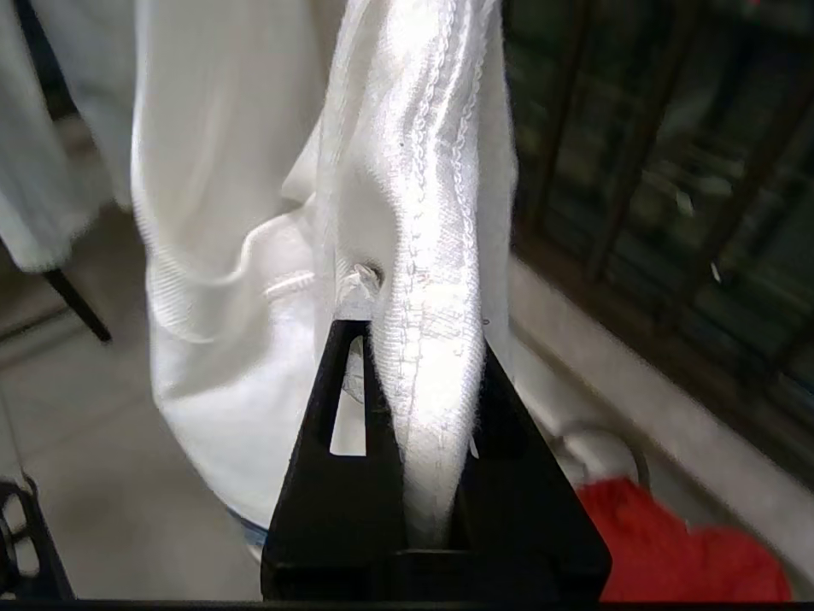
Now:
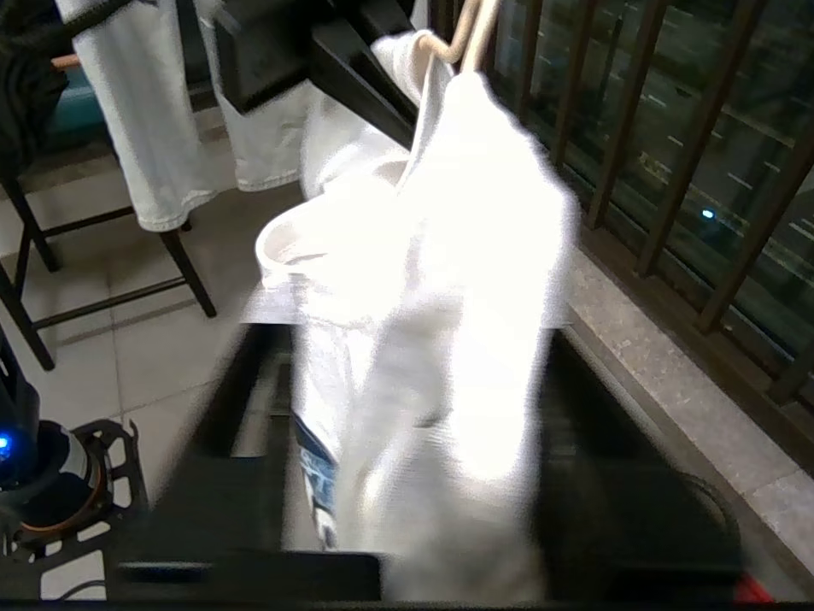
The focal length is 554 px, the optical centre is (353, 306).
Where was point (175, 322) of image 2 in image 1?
[67, 353]
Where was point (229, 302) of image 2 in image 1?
[124, 321]
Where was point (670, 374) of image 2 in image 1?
[568, 329]
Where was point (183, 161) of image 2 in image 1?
[46, 180]
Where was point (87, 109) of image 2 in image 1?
out of view
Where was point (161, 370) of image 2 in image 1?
[59, 408]
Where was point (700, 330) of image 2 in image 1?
[589, 283]
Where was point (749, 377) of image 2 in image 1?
[637, 320]
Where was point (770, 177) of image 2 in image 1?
[630, 134]
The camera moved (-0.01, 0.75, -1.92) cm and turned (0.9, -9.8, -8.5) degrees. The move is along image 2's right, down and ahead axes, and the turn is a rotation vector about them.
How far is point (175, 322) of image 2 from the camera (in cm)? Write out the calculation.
Same point in image 1: (67, 353)
Lens distortion: small
Without the rotation = (67, 353) rotated by (-0.9, 9.8, 8.5) degrees = (174, 325)
Disparity in y = 325 − 322 = 3 px, too small to triangulate
Estimated depth ≈ 128.8 cm
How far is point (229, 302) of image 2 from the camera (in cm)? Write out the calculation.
Same point in image 1: (124, 321)
Lens distortion: small
Without the rotation = (124, 321) rotated by (-0.9, 9.8, 8.5) degrees = (228, 303)
Disparity in x = 228 − 229 = -1 px, too small to triangulate
Estimated depth ≈ 132.9 cm
